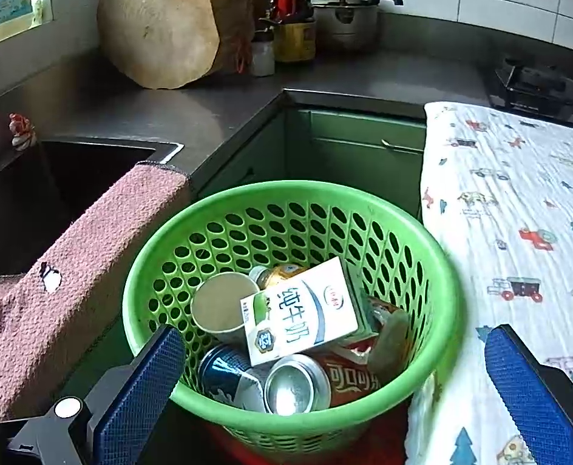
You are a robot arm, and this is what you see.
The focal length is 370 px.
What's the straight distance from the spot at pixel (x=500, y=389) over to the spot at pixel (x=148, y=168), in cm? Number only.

49.1

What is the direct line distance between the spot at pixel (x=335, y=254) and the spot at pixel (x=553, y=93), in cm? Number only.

76.7

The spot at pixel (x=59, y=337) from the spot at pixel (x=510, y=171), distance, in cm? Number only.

55.4

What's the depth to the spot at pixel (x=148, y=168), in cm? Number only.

48.9

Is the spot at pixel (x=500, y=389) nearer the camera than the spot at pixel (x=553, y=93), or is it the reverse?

spot at pixel (x=500, y=389)

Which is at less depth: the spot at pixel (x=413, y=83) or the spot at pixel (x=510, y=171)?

spot at pixel (x=510, y=171)

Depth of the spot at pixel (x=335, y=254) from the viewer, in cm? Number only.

42.7

